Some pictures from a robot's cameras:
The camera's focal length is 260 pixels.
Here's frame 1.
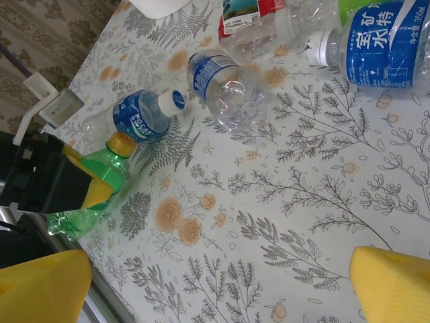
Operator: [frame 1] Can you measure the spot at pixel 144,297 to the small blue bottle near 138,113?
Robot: Roughly 21.3cm in a straight line.
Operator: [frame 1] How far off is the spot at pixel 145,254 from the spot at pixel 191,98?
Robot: About 21.4cm, straight-line.
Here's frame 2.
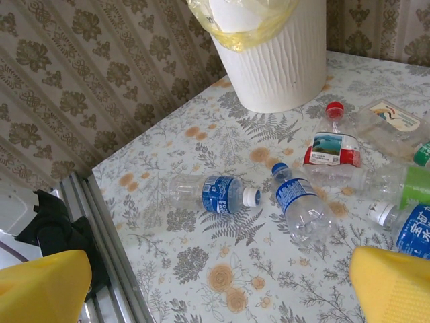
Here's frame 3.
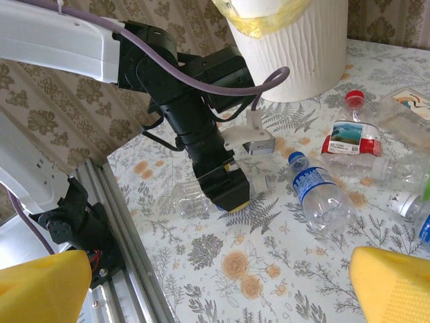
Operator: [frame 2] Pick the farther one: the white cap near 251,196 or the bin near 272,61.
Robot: The bin, by depth.
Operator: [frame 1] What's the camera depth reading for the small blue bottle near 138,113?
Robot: The camera is 32.5cm from the small blue bottle near 138,113.
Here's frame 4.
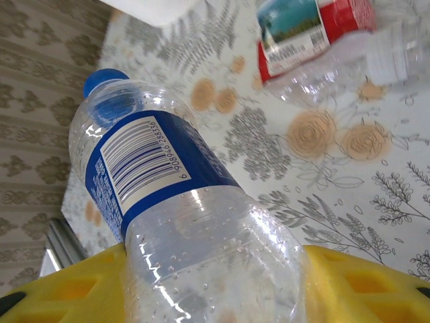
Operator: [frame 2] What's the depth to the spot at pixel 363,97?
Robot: About 54.3cm from the camera.
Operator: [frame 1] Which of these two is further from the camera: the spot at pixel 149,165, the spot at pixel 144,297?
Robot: That would be the spot at pixel 149,165.
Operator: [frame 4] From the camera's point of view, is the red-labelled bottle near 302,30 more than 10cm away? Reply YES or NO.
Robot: YES
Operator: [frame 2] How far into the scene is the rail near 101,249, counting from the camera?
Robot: Close to 51.5cm.
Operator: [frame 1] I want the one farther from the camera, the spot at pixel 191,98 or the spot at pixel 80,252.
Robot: I'd go with the spot at pixel 191,98.
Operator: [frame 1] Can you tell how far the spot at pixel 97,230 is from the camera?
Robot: Looks like 37.5cm.
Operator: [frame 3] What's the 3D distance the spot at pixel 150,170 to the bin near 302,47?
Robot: I get 41.7cm.
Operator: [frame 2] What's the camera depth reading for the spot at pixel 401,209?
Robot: Approximately 33.5cm.
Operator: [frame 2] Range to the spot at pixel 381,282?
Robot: The depth is 7.8cm.
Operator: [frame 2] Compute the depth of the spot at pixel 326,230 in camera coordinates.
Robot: It's 34.3cm away.
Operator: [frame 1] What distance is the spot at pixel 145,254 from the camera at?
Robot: Roughly 31.1cm.
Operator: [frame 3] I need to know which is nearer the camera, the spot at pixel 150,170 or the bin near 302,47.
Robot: That would be the bin near 302,47.
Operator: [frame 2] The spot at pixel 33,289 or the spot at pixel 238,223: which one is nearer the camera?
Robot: The spot at pixel 33,289, by the look of it.
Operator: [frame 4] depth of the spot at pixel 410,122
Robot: The camera is 17.0cm from the spot at pixel 410,122.
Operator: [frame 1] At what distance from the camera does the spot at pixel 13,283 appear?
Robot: Its depth is about 6.9cm.
